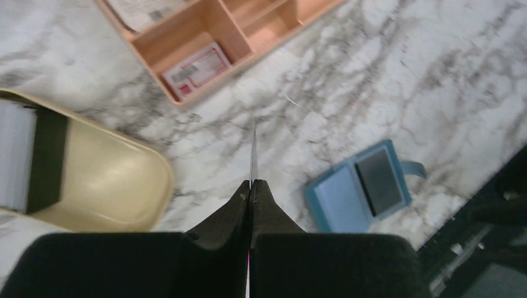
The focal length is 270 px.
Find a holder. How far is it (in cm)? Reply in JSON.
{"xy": [339, 198], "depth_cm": 34.6}
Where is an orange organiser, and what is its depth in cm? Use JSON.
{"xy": [206, 31], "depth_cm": 30.4}
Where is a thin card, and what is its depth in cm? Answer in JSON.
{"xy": [253, 149], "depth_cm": 33.1}
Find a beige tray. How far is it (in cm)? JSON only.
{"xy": [112, 180], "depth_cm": 29.0}
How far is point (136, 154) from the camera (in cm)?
29.5
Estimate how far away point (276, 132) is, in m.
0.340
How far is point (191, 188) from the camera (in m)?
0.316
